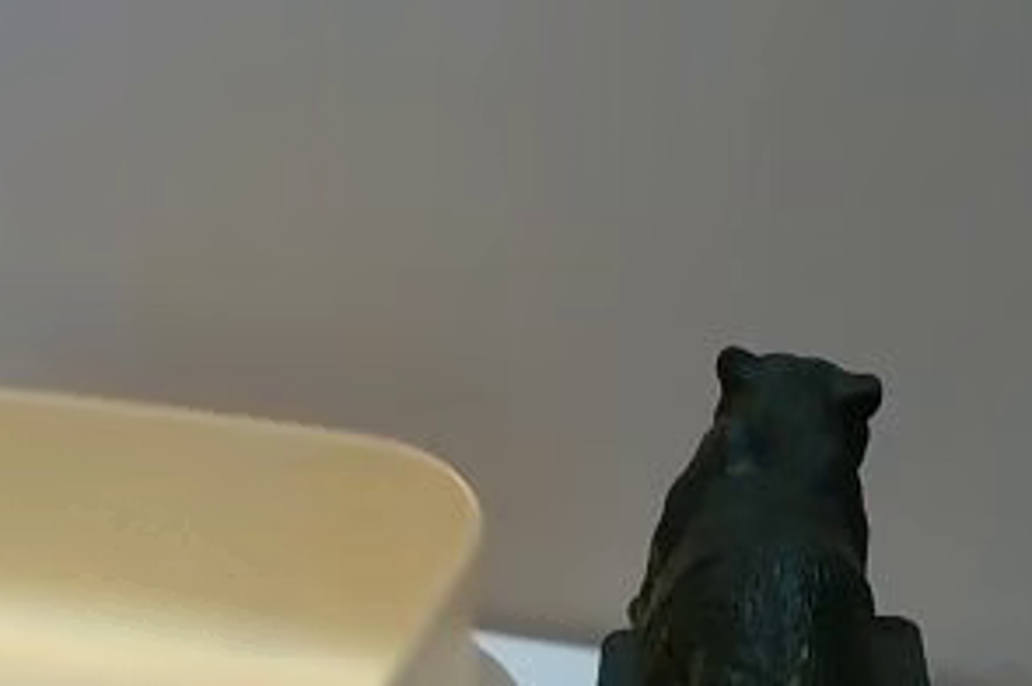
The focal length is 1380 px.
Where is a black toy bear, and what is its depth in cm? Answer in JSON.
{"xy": [764, 568], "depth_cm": 15.5}
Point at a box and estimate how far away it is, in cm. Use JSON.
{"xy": [141, 554], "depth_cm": 43.4}
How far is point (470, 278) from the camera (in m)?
0.410
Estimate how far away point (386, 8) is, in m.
0.374
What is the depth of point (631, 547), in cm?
44.4
